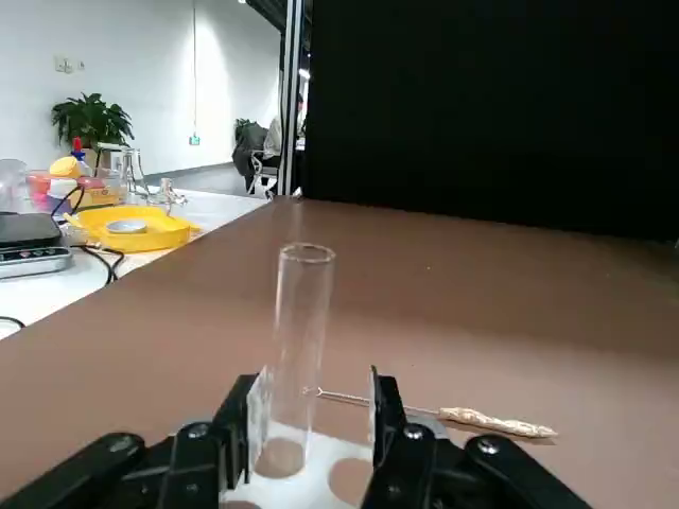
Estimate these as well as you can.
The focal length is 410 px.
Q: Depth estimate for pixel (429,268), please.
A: 724 mm
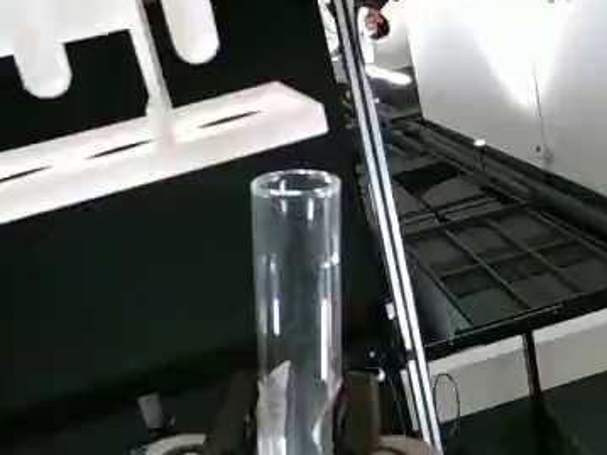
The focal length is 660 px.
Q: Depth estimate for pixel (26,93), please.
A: 1245 mm
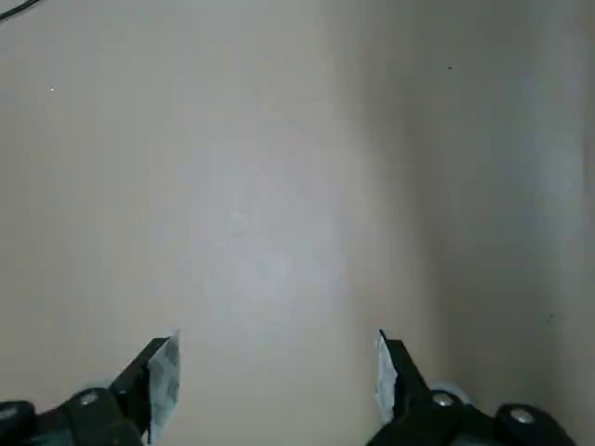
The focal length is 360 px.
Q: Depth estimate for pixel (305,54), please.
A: 474 mm
